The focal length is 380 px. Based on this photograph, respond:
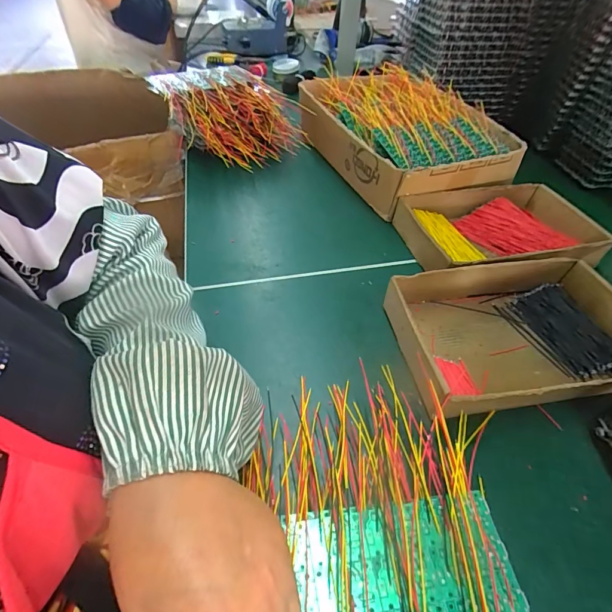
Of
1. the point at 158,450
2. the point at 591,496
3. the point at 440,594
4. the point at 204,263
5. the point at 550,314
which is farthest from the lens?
the point at 204,263

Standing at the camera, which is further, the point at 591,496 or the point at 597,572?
the point at 591,496

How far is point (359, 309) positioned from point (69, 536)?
317 mm

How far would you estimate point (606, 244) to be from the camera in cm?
44.8

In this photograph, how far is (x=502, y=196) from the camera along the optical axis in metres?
0.537

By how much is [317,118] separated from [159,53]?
957 mm

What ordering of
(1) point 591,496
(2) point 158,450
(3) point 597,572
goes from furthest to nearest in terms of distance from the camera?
(1) point 591,496 > (3) point 597,572 > (2) point 158,450

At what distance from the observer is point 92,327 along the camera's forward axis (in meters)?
0.243

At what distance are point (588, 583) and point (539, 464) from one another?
7.9 cm

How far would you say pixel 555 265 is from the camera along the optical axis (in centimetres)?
41.8

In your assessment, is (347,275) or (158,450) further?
(347,275)

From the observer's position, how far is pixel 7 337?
174mm

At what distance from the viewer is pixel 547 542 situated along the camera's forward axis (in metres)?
0.269

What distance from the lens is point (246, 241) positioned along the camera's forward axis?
1.667ft

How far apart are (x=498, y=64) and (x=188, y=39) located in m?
1.053

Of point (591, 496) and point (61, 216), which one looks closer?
point (61, 216)

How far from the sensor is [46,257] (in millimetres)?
223

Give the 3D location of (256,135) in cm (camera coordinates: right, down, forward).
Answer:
(-8.6, -29.7, 65.4)

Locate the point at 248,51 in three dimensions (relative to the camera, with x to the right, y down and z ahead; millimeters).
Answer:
(-168, -741, 1091)

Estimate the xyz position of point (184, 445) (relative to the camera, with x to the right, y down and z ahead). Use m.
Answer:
(-0.061, 0.070, 0.189)

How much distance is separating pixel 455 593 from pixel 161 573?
0.537 feet

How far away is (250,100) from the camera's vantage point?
2.060ft

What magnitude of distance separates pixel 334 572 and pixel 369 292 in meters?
0.288
